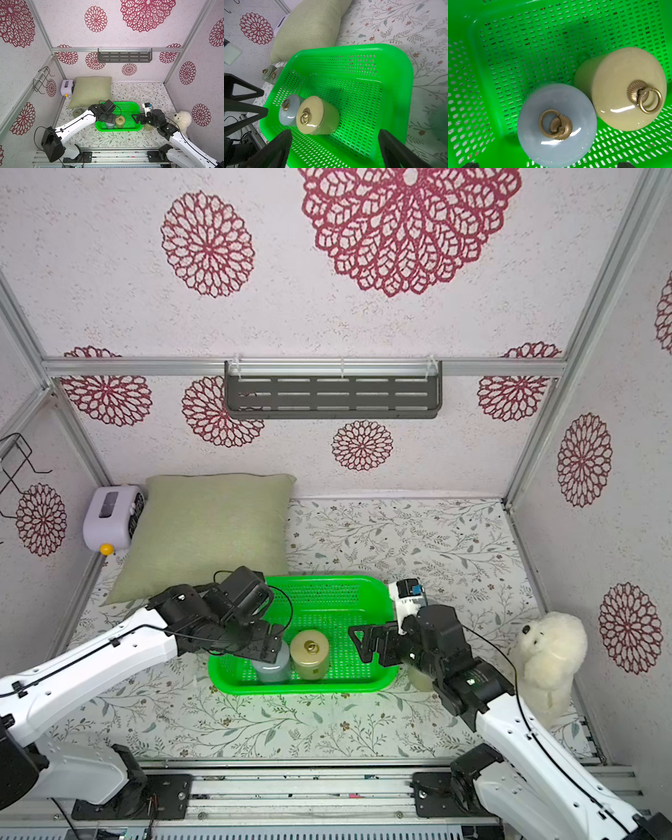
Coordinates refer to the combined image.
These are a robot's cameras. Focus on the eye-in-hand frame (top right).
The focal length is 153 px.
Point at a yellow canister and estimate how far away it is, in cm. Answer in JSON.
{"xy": [611, 95], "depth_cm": 14.9}
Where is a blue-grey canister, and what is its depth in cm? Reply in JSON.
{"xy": [545, 150], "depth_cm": 14.1}
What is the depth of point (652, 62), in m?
0.15
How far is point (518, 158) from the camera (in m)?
0.21
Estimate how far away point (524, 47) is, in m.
0.22
